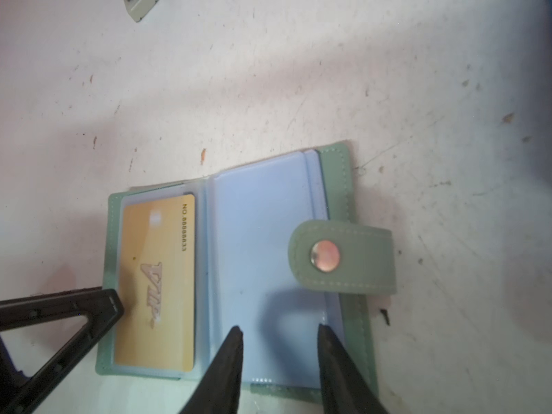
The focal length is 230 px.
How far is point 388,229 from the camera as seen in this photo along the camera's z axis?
96 mm

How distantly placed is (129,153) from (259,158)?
0.11 meters

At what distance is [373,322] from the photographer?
0.10 meters

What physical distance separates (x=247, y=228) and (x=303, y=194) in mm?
33

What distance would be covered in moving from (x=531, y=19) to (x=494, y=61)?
0.02 metres

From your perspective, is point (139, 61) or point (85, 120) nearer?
point (139, 61)

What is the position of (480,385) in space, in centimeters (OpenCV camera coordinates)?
(7.2, 5.8, 8.0)

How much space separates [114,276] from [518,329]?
0.20m

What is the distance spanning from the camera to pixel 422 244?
93 millimetres

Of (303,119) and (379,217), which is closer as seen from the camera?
(379,217)

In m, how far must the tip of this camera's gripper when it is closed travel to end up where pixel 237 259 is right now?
0.04

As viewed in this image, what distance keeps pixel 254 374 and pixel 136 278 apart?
86mm

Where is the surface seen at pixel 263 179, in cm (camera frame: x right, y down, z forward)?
(-0.6, -1.3, 11.7)

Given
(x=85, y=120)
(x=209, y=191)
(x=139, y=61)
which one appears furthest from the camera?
(x=85, y=120)

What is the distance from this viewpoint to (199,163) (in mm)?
145

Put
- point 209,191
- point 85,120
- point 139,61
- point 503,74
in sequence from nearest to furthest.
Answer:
point 503,74 → point 209,191 → point 139,61 → point 85,120

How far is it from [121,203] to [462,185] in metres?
0.18

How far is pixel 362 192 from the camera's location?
105 mm

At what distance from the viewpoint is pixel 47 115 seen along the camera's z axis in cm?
24.0

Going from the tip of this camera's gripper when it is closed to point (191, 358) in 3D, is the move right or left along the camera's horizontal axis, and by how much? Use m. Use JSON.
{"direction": "left", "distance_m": 0.042}

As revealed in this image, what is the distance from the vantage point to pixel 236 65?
5.65 inches

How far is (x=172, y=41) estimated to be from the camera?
0.566ft

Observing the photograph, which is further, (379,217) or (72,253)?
(72,253)

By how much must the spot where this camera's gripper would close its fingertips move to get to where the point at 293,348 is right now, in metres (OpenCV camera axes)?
(0.008, 0.007, 0.006)

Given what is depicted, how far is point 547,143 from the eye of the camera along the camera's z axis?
0.268 ft

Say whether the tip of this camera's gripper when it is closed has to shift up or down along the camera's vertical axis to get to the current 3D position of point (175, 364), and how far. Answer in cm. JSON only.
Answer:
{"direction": "down", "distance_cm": 2.5}

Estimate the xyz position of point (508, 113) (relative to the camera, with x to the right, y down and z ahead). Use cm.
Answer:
(8.8, -3.3, 8.7)
